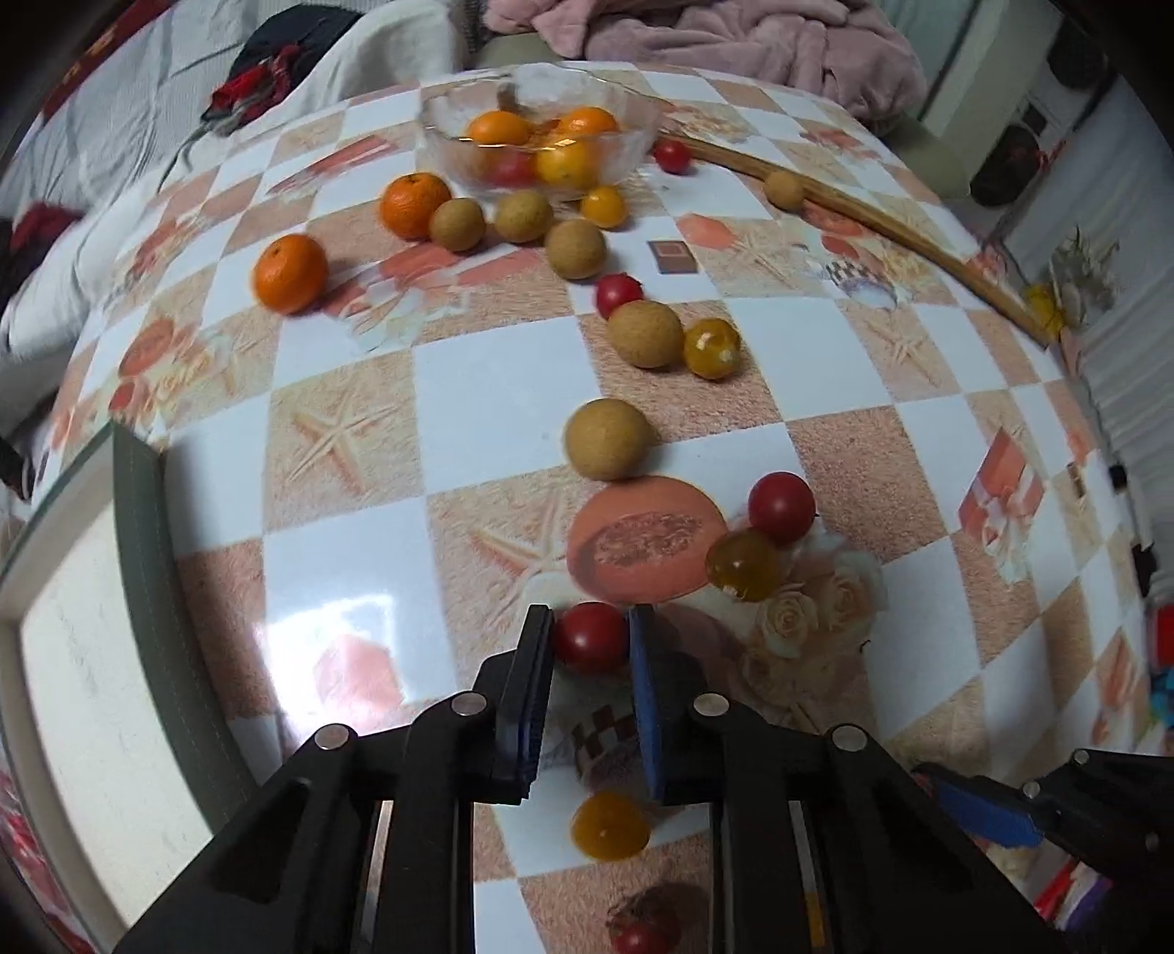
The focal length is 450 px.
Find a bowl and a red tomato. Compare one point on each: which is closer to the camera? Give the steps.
Bowl: pixel (630, 144), depth: about 16.0 cm
Red tomato: pixel (591, 637), depth: about 11.0 cm
Comparison: 11.0 < 16.0
Answer: red tomato
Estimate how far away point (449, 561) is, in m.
0.133
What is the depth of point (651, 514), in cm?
14.3
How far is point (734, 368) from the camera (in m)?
0.153
